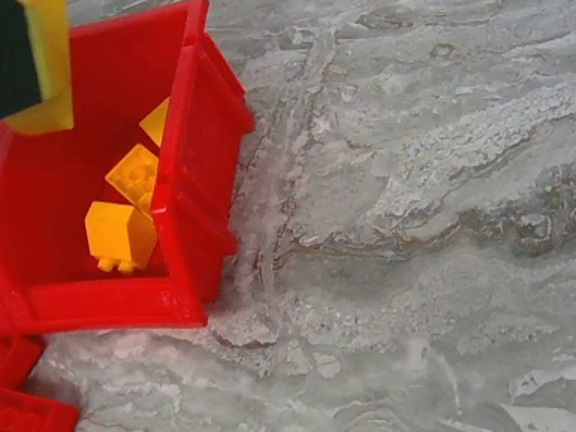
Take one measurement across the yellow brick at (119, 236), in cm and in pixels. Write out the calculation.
Physical size: about 3.9 cm
Opposite edges: (117, 267), (123, 205)
Size in pixels = sqrt((123 - 117)^2 + (267 - 205)^2) = 62 px
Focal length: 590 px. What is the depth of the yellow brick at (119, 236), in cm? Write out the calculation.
Distance from the camera = focal length * physical size / size in pixels = 590 * 3.9 / 62 = 37.1 cm
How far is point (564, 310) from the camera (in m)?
0.276
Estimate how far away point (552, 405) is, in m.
0.262
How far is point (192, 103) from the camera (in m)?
0.310
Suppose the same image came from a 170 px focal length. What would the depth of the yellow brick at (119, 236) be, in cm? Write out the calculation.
Distance from the camera = focal length * physical size / size in pixels = 170 * 3.9 / 62 = 10.7 cm
